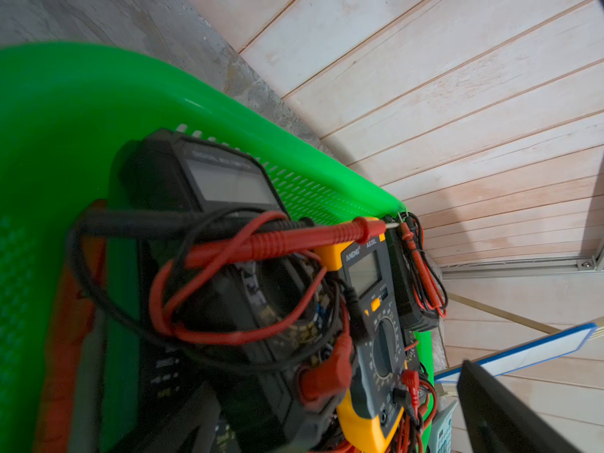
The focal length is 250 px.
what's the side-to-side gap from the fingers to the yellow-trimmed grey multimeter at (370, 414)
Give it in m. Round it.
Right by 0.02 meters
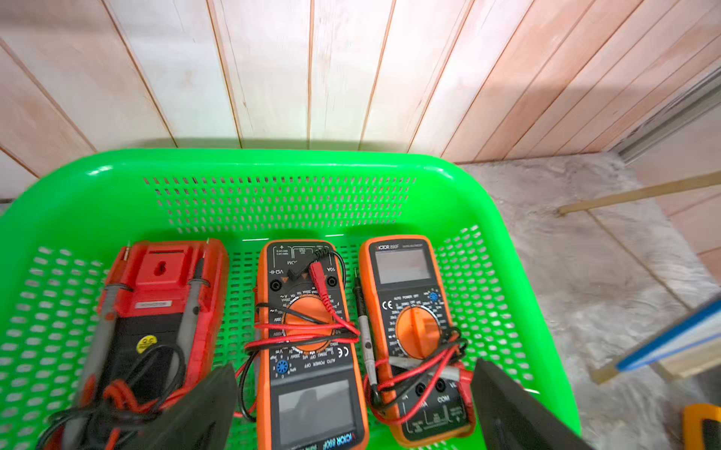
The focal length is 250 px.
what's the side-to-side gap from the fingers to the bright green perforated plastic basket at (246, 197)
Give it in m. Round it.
Left by 0.10 meters
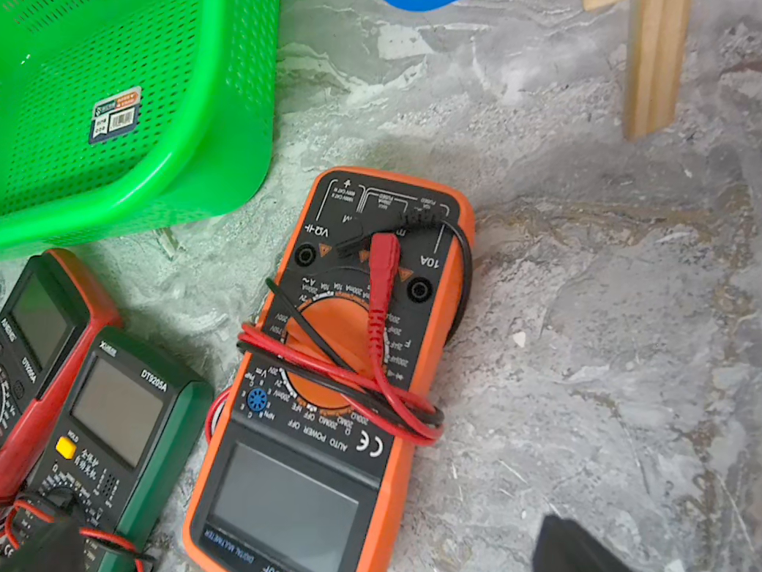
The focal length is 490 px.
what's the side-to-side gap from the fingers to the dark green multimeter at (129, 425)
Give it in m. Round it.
Left by 0.10 meters
